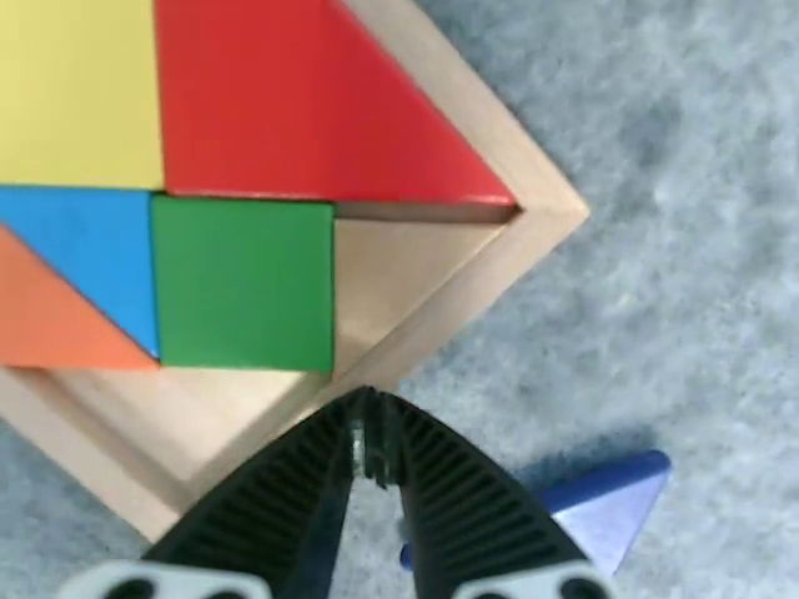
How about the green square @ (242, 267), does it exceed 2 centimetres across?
Yep.
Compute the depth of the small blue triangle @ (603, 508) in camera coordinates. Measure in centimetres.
13.0
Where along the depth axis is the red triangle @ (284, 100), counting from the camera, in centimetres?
10.5
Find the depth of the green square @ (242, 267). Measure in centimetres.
11.2
